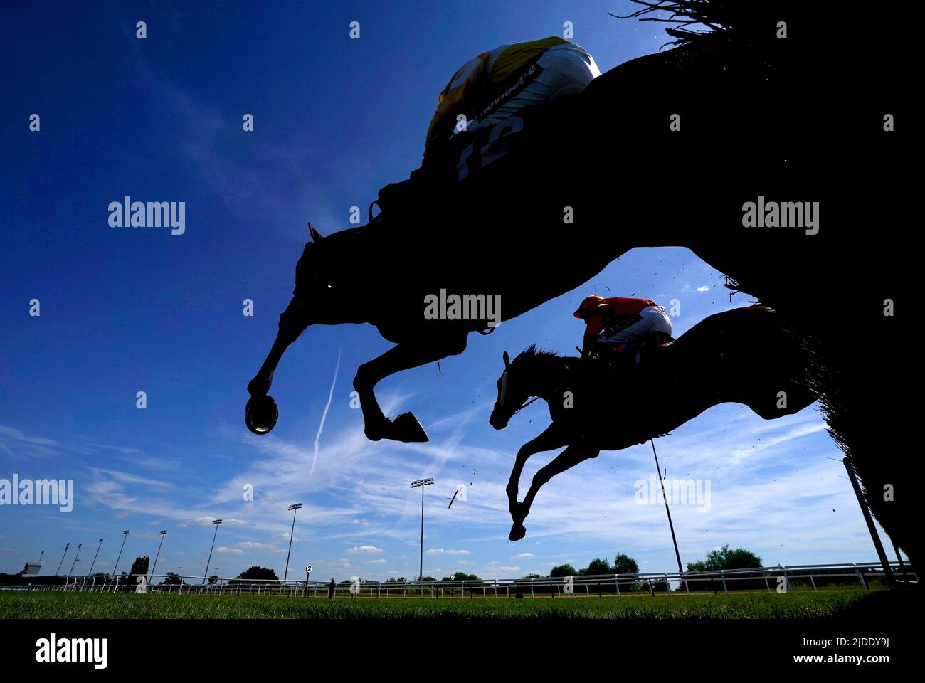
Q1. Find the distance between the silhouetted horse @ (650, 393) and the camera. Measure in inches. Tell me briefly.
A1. The distance between the lens and the silhouetted horse @ (650, 393) is 150.6 inches.

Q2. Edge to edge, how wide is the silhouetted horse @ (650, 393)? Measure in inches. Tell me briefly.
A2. In reality, the silhouetted horse @ (650, 393) is 22.2 inches wide.

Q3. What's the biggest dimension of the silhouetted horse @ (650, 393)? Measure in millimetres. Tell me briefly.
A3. Lengthwise, the silhouetted horse @ (650, 393) comes in at around 2350 millimetres.

